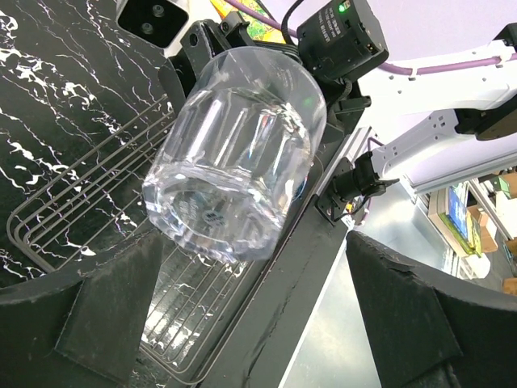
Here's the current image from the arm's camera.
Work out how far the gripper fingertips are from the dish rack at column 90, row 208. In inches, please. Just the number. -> 13.9
